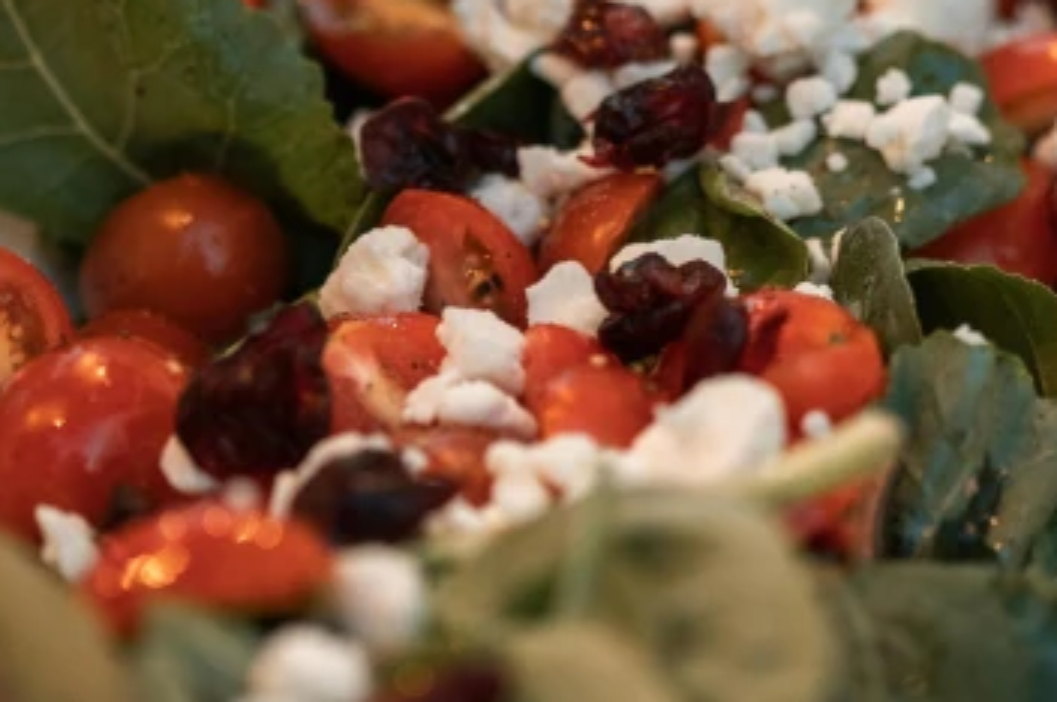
distance the dried cranberry located at (259, 400) to the red cherry tomato located at (208, 562): 2.7 cm
the red cherry tomato located at (208, 562) distance to camera: 34.8 cm
shallower of the dried cranberry located at (259, 400) and point (677, 13): the dried cranberry located at (259, 400)
point (247, 49) camera depth: 43.0 cm
more remote of point (626, 577) and the leafy green located at (82, 64): the leafy green located at (82, 64)
measured depth of point (596, 64): 42.9 cm
